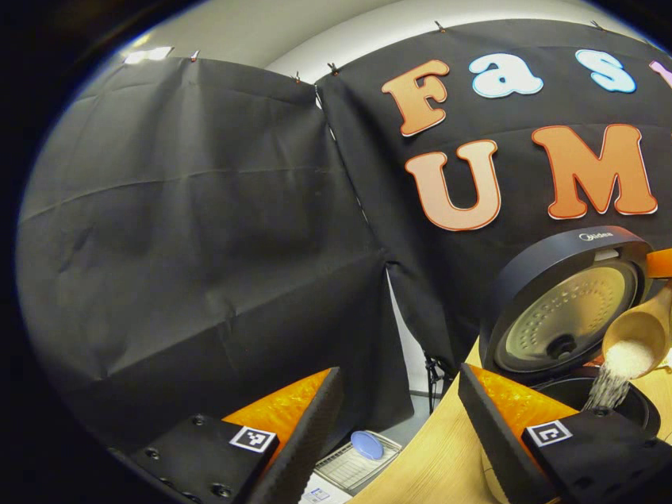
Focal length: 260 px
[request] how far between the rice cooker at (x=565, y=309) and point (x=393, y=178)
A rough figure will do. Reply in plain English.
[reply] From the rice cooker at (x=565, y=309) to point (x=393, y=178) it is 0.84 m.
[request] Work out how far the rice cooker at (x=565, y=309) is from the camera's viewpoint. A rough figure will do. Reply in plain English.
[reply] Seen from the camera, the rice cooker at (x=565, y=309) lies at a depth of 0.18 m.
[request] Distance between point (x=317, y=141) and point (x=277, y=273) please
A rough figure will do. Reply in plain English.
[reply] Point (x=317, y=141) and point (x=277, y=273) sit about 0.61 m from each other.
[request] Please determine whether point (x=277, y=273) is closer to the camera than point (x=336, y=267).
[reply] Yes.
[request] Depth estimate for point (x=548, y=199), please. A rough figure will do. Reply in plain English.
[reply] Point (x=548, y=199) sits 0.49 m from the camera.
